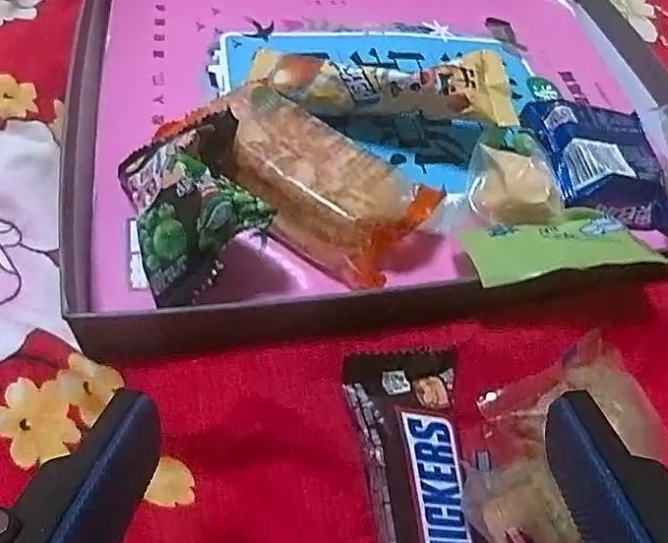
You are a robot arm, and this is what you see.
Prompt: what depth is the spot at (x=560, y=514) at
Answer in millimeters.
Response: 158

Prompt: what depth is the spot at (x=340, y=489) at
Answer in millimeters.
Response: 179

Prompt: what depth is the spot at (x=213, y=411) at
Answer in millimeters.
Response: 175

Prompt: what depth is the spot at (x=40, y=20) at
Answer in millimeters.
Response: 266

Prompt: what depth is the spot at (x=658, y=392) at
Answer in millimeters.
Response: 215

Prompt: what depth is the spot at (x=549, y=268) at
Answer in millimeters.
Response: 190

